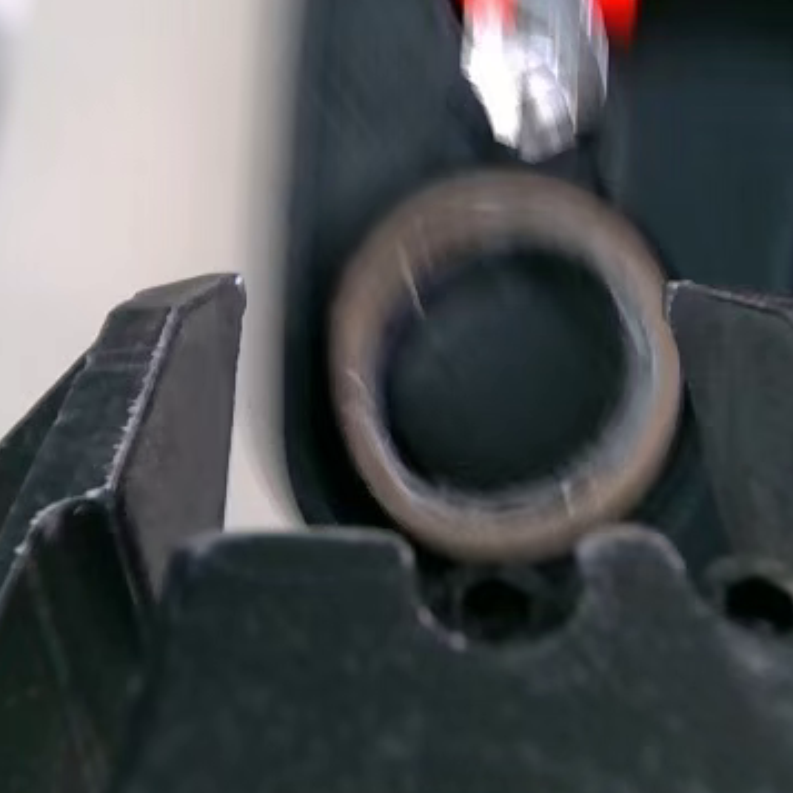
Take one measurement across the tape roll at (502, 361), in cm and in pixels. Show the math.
Actual size: about 5.4 cm
Edge pixels: (474, 176), (532, 558)
Size in pixels = sqrt((532 - 474)^2 + (558 - 176)^2) = 386 px
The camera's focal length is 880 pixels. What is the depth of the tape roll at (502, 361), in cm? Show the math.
Depth = focal length * actual size / size in pixels = 880 * 5.4 / 386 = 12.3 cm
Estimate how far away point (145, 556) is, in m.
0.062
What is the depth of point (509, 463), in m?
0.126
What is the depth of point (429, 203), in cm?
12.8
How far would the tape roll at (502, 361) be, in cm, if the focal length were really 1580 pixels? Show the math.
Depth = focal length * actual size / size in pixels = 1580 * 5.4 / 386 = 22.1 cm
